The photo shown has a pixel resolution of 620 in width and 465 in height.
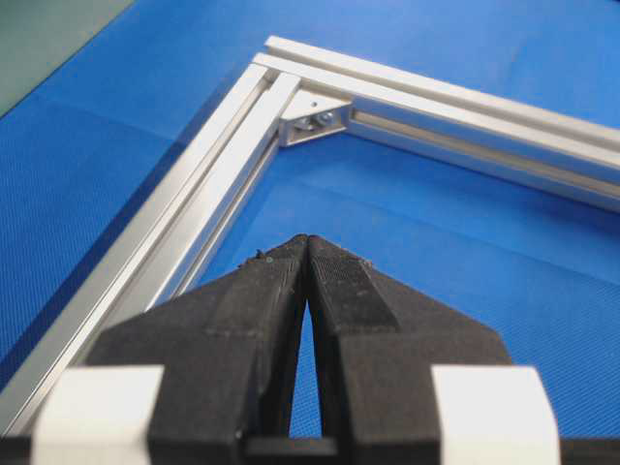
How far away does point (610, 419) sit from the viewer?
0.742 feet

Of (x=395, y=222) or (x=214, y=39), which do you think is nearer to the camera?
(x=395, y=222)

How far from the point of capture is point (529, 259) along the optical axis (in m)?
0.275

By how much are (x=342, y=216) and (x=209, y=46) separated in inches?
6.13

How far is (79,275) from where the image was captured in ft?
0.846

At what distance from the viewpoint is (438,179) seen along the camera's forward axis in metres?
0.307

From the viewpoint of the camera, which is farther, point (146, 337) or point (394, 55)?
point (394, 55)

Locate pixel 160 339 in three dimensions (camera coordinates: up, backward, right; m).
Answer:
(-0.014, -0.076, -0.017)

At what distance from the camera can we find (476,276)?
267 millimetres

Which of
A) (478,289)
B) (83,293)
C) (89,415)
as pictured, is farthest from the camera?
(478,289)

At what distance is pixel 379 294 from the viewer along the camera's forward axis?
0.097m

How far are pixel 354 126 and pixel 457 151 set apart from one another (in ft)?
0.178

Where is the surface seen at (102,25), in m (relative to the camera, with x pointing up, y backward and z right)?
(0.127, -0.385, -0.123)

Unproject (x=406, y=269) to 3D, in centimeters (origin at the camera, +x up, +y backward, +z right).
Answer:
(-1.8, -26.8, 4.7)

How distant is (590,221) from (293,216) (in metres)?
0.142

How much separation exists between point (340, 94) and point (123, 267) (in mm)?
147

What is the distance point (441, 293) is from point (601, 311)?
0.068m

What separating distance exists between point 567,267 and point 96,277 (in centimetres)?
19.9

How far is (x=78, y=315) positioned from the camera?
21.4 centimetres

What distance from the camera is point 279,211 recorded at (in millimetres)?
287

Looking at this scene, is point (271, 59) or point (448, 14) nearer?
point (271, 59)

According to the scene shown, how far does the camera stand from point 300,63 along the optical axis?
332mm

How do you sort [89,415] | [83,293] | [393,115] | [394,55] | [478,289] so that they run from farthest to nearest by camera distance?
[394,55]
[393,115]
[478,289]
[83,293]
[89,415]
